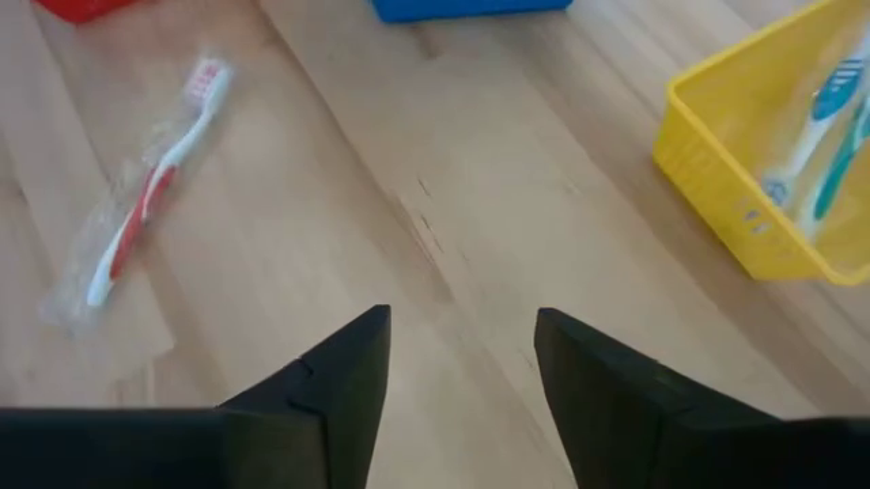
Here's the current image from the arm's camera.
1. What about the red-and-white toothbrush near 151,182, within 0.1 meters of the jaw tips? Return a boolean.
false
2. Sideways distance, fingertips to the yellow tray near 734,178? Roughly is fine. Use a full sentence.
Measured sideways from the fingers, the position of the yellow tray near 734,178 is 5 inches right.
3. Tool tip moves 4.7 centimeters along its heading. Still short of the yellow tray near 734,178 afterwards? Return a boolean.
true
